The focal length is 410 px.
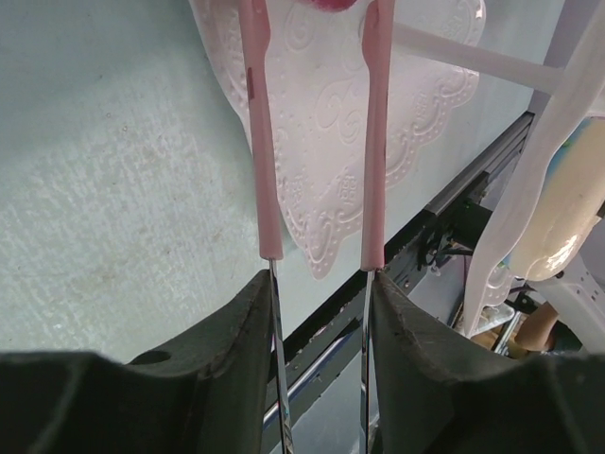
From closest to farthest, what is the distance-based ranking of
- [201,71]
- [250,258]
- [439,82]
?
[201,71] → [250,258] → [439,82]

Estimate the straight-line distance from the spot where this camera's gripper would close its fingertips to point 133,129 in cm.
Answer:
9.6

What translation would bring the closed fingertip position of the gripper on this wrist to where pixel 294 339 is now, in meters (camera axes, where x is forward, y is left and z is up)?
(0.222, 0.015, -0.084)

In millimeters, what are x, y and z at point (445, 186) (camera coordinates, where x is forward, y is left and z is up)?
(510, -184, 52)

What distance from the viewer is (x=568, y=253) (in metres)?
0.146

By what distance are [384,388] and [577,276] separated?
52.0 cm

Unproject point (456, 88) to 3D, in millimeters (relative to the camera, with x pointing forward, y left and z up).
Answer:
(361, -141, 127)

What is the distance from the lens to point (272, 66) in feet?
0.663

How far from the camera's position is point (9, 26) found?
0.409 ft

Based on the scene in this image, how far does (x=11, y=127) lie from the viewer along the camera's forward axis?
13.6 centimetres

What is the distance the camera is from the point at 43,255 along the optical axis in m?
0.162

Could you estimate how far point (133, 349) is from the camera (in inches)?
8.69

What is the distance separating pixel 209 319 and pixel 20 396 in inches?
2.55

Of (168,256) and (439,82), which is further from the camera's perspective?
(439,82)

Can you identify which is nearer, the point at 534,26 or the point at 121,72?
the point at 121,72

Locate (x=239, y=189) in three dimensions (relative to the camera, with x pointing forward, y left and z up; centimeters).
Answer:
(22.9, 3.4, 2.1)

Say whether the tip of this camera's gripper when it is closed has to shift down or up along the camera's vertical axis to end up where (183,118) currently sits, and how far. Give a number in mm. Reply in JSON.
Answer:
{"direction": "up", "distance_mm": 66}

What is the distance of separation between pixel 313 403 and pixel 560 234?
391mm

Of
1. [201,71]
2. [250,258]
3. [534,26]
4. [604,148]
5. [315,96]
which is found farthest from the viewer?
[534,26]

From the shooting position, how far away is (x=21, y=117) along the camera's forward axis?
0.137 meters

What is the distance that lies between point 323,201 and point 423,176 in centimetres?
19.0

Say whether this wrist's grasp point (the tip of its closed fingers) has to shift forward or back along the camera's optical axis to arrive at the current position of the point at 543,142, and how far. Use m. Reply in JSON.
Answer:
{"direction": "back", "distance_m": 0.025}

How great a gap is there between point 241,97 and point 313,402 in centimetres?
38.7

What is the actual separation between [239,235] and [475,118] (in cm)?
37.2

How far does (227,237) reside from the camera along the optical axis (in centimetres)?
23.8

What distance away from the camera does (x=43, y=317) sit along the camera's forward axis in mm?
174
